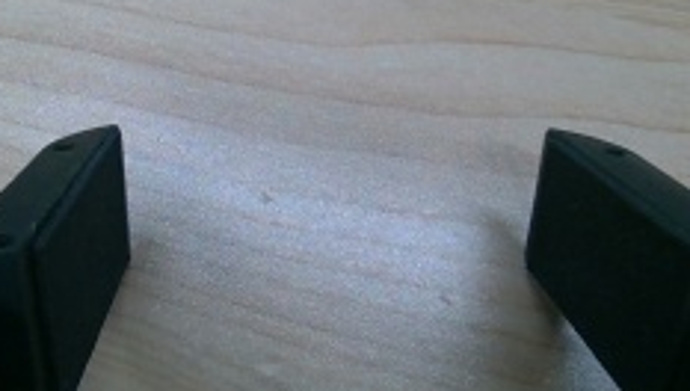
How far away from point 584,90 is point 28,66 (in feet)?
0.34

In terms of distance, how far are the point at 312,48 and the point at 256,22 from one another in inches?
0.50

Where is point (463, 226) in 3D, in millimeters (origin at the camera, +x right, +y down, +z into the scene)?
(20, 5, 112)

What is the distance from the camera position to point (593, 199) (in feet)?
0.27

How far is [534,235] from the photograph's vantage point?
0.11m

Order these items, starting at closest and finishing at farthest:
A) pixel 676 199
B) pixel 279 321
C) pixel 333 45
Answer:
pixel 676 199, pixel 279 321, pixel 333 45

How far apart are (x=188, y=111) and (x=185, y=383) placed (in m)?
0.05

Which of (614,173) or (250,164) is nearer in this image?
(614,173)

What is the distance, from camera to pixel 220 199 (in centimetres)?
11.0

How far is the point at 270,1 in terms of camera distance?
4.95 inches

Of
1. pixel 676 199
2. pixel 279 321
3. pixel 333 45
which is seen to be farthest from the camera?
pixel 333 45

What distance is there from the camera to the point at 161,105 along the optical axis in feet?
0.38

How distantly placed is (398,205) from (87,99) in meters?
0.06

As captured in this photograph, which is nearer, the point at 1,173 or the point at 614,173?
the point at 614,173

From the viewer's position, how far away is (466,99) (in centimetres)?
12.1

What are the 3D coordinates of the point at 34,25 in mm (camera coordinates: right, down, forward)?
(-61, -33, 119)

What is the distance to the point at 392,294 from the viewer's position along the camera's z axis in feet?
0.35

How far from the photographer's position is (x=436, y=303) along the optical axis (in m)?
0.11

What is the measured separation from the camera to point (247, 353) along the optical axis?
0.10m

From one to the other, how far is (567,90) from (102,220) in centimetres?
8.8

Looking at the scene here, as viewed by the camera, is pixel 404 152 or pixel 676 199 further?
pixel 404 152

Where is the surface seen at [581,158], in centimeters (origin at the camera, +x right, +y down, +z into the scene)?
(3.0, -0.5, 8.5)

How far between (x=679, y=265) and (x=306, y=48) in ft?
0.25
